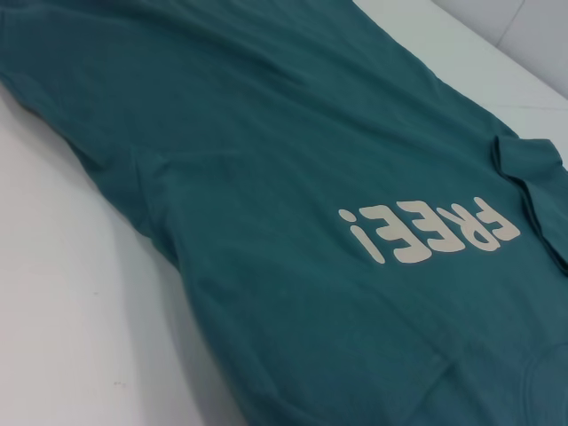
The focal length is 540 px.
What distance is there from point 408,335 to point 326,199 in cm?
11.5

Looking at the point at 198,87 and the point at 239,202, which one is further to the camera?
the point at 198,87

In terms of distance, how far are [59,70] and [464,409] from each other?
1.053ft

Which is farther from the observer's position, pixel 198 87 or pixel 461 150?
pixel 461 150

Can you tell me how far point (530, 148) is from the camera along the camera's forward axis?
52.8 cm

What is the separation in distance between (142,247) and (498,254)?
0.261 m

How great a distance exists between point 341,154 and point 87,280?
237 millimetres

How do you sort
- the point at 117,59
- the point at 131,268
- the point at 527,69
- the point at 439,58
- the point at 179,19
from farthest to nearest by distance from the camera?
the point at 527,69 → the point at 439,58 → the point at 179,19 → the point at 117,59 → the point at 131,268

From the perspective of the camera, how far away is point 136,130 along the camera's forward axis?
34.6cm

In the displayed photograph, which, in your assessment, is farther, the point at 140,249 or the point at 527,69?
the point at 527,69

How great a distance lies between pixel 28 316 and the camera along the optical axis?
22.5 cm

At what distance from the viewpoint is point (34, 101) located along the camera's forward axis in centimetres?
32.5

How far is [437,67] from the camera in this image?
71.1 cm

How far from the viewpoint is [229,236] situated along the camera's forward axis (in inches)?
11.79

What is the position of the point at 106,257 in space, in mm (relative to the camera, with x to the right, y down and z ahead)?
(-83, 20, 264)

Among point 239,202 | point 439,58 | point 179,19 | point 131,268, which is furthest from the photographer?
point 439,58

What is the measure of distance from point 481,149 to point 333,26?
252 millimetres

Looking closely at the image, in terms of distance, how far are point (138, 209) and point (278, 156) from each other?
0.433ft

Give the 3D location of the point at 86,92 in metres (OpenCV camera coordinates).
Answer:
(-0.126, -0.081, 0.357)

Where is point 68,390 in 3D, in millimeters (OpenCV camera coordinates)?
(-80, 66, 208)

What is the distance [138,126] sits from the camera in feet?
1.149

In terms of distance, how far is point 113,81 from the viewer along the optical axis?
0.381 metres

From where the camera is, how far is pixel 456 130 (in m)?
0.546
